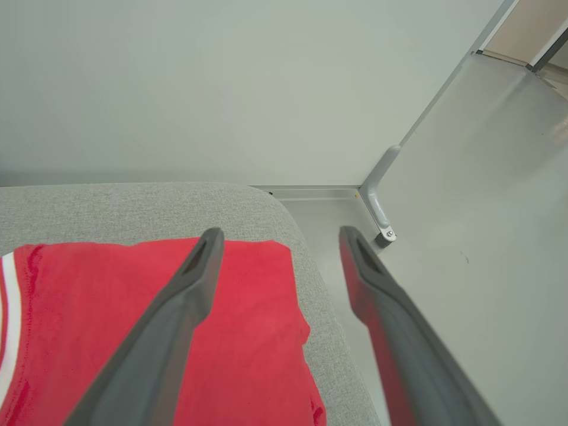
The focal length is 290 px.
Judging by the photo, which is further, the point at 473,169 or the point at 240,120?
the point at 473,169

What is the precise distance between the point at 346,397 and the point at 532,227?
1.317 m

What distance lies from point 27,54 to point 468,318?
3.684 feet

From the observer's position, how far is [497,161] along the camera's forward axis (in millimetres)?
1510

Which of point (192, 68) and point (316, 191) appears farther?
point (316, 191)

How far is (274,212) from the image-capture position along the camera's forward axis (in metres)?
0.354

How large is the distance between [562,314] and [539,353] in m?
0.202

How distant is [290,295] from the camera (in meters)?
0.248

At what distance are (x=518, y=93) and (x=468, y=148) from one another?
136.5cm

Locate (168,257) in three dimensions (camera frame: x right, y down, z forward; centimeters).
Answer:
(-9.4, 3.7, 23.2)

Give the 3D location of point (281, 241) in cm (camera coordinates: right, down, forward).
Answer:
(-0.3, 3.2, 32.4)

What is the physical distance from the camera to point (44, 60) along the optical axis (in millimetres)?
341

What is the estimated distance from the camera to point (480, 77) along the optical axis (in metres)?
2.381

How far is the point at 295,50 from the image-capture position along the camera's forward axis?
1.503 ft

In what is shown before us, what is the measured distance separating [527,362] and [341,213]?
2.159 feet

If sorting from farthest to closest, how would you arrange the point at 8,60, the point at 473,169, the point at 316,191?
the point at 473,169 → the point at 316,191 → the point at 8,60

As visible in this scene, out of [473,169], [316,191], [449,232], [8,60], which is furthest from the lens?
[473,169]

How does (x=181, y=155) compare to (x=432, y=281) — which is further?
(x=432, y=281)

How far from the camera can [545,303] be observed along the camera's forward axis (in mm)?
936

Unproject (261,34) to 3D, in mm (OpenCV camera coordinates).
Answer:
(-32, -261, 418)

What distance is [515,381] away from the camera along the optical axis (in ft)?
2.526

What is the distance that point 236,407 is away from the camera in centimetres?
18.7

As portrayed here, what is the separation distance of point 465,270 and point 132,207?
3.413 ft
